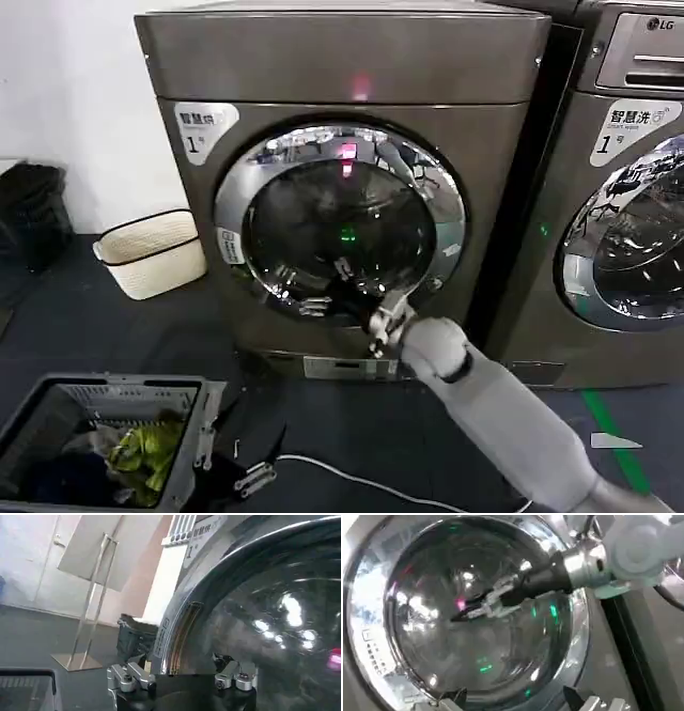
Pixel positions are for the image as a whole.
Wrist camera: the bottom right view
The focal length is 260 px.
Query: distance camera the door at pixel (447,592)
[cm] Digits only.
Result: 60.8
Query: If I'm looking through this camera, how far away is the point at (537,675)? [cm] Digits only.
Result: 62.7
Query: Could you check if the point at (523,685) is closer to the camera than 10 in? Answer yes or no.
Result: No.
